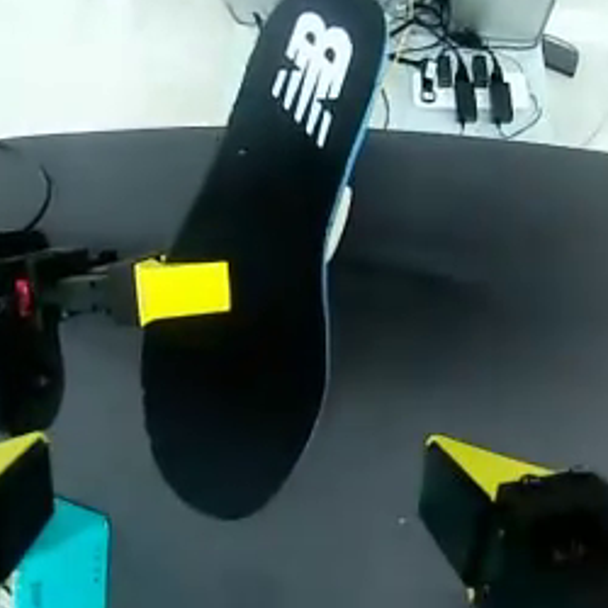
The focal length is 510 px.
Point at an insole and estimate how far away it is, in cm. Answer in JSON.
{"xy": [232, 380], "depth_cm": 23.1}
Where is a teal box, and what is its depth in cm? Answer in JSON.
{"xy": [59, 580], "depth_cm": 39.5}
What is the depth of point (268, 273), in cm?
22.1
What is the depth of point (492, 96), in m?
0.982
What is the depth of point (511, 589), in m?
0.061
